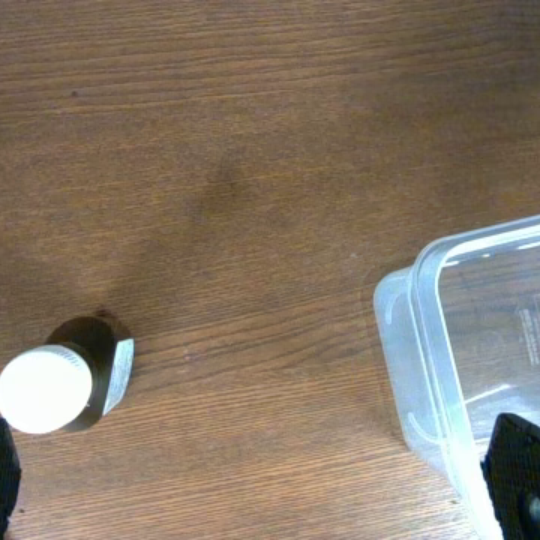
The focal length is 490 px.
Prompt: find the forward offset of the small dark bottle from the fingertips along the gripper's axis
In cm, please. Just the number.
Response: 6.8

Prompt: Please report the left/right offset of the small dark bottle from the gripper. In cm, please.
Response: 6.8 to the left

